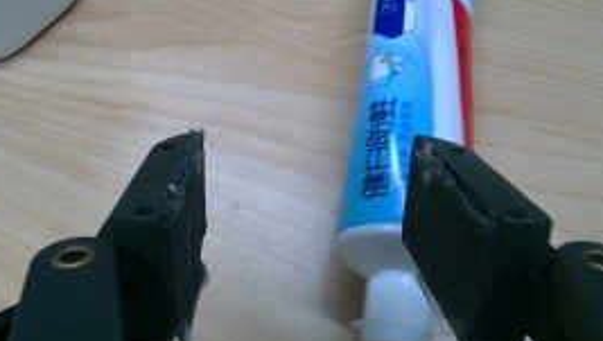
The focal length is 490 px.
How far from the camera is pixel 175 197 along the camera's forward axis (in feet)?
0.259

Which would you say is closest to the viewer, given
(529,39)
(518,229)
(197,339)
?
(518,229)

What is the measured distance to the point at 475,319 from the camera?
0.255ft

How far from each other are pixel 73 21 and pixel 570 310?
218mm

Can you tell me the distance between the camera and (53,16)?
0.206 meters

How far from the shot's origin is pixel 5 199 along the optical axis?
0.165 m

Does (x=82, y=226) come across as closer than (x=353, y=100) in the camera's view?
Yes

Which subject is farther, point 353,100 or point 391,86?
point 353,100

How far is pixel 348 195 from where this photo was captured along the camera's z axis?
137 mm

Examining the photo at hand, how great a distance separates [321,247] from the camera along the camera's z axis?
16.0 cm

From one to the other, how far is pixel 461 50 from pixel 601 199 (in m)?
0.070

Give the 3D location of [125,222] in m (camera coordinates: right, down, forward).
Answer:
(-0.026, 0.008, 0.071)

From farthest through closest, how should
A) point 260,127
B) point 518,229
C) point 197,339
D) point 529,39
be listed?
1. point 529,39
2. point 260,127
3. point 197,339
4. point 518,229

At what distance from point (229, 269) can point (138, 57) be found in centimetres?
10.2

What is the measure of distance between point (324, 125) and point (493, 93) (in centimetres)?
6.8

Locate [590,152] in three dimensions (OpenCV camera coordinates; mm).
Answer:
(103, -7, 182)

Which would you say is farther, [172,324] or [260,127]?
[260,127]

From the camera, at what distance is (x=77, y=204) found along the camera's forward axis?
0.541 ft

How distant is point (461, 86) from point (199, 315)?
105mm

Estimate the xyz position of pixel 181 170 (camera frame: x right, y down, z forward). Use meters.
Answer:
(-0.022, 0.000, 0.087)

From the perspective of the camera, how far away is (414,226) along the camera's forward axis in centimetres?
9.8

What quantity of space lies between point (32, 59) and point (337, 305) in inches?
6.31

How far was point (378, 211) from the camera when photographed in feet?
0.421
